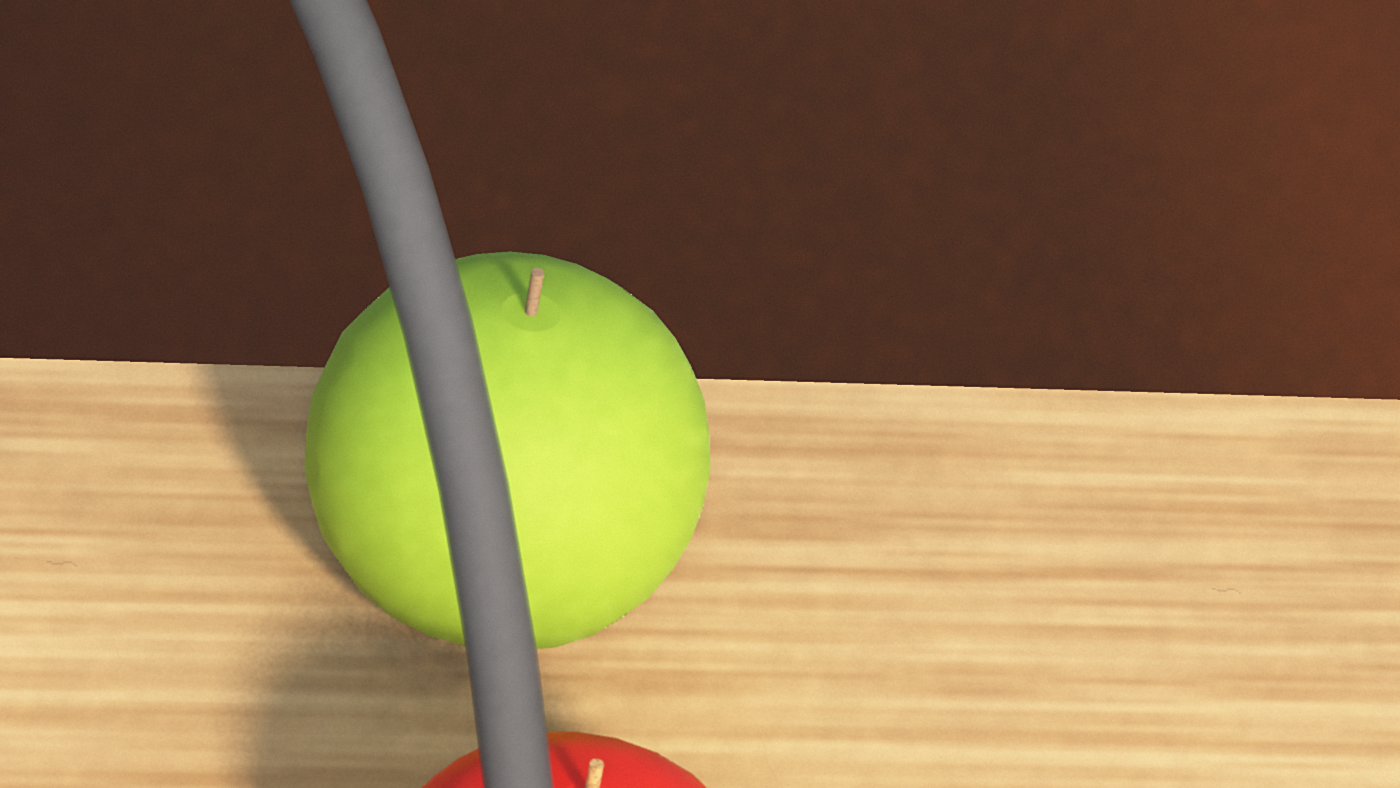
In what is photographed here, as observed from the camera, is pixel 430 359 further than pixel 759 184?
No

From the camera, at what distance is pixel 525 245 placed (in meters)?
2.339

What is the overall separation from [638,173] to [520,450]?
4.492ft

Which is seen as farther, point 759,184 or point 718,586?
point 759,184

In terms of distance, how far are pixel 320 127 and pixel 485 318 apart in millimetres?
1354

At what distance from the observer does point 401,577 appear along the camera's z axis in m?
1.036

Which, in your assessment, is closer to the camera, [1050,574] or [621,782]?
[621,782]

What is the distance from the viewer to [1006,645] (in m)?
1.095

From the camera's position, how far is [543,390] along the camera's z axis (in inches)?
40.38

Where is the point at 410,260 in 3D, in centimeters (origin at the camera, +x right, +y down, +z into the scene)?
(-3.1, -1.4, 57.4)

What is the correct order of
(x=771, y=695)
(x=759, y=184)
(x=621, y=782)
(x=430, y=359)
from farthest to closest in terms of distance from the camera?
(x=759, y=184)
(x=771, y=695)
(x=621, y=782)
(x=430, y=359)

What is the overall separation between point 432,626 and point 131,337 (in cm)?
122.8

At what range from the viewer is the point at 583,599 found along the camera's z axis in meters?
1.037

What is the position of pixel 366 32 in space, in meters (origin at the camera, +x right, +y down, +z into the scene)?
(-0.036, -0.039, 0.574)

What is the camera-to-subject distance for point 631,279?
7.653 feet

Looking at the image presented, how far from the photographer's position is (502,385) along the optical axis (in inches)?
40.36

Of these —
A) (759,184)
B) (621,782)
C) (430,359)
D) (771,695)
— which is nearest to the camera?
(430,359)

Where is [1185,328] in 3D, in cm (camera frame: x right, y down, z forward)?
(21.3, -2.9, 236.3)

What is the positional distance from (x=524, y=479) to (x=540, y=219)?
4.381ft

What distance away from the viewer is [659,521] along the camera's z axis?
103.9cm

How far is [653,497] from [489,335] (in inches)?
1.75

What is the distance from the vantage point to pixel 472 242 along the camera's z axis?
2335 mm

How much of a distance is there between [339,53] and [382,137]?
0.033 feet
